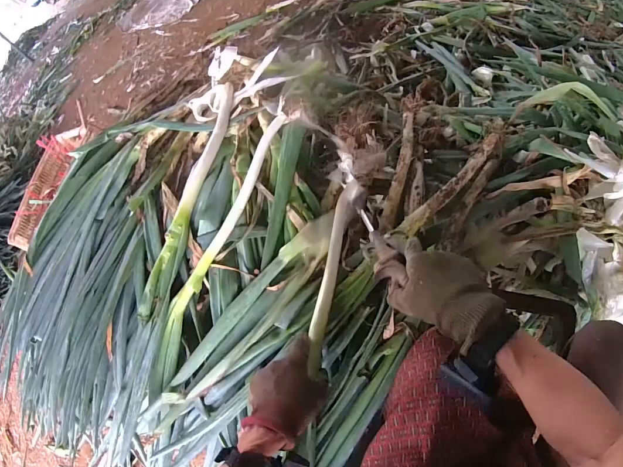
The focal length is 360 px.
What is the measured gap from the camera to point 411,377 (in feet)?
1.289

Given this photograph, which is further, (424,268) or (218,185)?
(218,185)

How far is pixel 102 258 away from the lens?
62.0 cm

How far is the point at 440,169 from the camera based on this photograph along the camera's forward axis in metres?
0.683

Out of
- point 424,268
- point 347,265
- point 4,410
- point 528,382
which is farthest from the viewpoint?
point 4,410

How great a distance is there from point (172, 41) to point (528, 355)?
7.604 feet

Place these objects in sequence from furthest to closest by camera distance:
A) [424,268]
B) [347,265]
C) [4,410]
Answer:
[4,410], [347,265], [424,268]

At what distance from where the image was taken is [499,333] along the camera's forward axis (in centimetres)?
29.8

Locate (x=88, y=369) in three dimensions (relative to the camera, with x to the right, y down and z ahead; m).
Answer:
(-0.473, 0.275, 0.618)

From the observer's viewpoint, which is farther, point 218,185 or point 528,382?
point 218,185

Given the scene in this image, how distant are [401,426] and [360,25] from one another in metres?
1.472

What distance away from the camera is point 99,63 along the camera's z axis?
2.228m

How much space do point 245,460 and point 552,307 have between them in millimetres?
552

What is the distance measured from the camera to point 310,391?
1.254ft

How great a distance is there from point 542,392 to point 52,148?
179.3 cm

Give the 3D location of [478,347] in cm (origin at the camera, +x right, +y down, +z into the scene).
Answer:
(15.8, 10.4, 30.2)

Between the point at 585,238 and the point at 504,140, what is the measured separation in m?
0.224

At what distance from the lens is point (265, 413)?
35.9 cm

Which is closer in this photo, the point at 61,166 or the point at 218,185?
the point at 218,185

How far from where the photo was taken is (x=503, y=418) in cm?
35.4

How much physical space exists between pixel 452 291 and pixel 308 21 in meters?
1.545

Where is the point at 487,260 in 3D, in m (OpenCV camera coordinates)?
(0.327, 0.043, 0.616)

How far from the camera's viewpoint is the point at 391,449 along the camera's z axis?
0.361 meters
